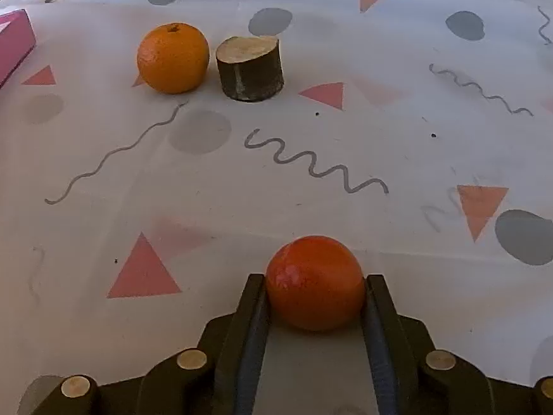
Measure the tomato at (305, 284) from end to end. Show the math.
Real size ≈ 2.8 cm
Endpoints: (266, 284), (364, 284)
Size in the image = 364 - 266 = 98 px
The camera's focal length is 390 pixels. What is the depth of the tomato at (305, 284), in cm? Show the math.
Distance = focal length * real size / size in the image = 390 * 2.8 / 98 = 11.1 cm
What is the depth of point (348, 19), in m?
0.25
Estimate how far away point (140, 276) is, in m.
0.12
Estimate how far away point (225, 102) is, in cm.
19.2
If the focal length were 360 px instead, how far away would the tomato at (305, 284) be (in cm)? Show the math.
Distance = focal length * real size / size in the image = 360 * 2.8 / 98 = 10.3 cm
